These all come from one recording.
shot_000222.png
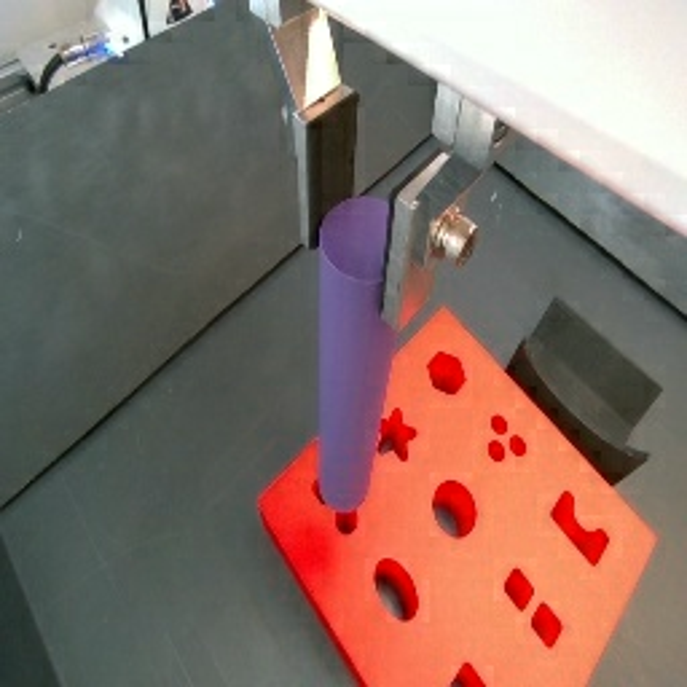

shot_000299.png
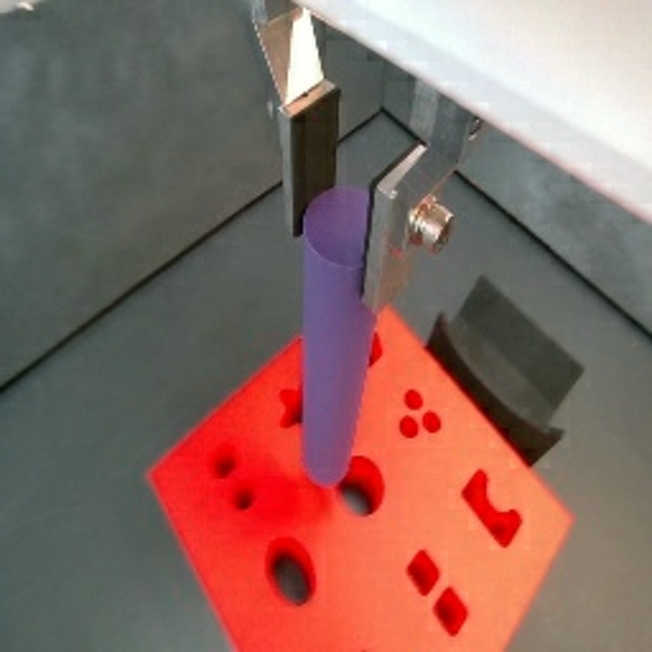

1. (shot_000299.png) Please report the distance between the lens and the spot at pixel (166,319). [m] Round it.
0.40 m
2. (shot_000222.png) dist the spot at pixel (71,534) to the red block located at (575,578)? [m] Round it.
0.42 m
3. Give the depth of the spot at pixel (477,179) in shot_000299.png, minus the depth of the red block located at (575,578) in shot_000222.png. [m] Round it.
0.20 m
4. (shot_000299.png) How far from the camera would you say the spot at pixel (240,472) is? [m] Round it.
0.30 m
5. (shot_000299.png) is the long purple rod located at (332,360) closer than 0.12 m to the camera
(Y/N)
N
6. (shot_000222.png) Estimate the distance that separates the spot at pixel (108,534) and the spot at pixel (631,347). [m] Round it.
0.55 m
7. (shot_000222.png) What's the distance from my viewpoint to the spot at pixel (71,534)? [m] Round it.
0.36 m
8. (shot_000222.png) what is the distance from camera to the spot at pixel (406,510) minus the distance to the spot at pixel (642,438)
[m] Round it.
-0.09 m
